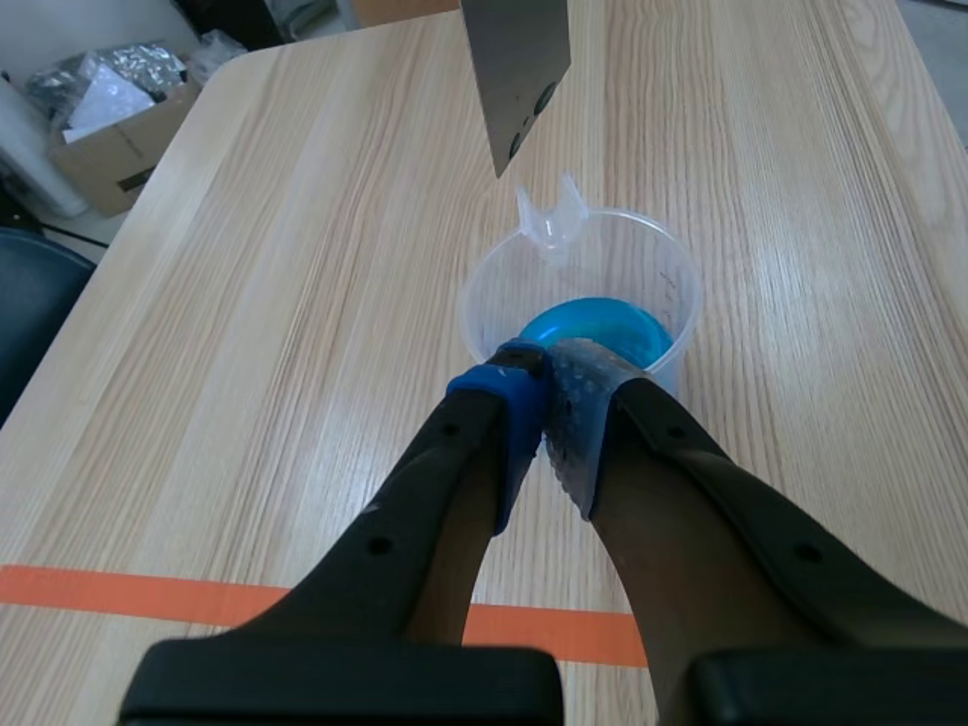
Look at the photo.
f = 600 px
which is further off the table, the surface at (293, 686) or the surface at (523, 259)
The surface at (293, 686).
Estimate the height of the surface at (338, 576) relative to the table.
0.198 metres.
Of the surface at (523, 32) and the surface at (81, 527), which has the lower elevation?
The surface at (81, 527).
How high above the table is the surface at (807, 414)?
0.000 metres.
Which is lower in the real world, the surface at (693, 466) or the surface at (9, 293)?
The surface at (9, 293).
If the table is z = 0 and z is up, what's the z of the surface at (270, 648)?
0.210 metres.
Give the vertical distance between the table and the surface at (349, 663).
0.210 metres.
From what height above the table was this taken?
0.257 metres.
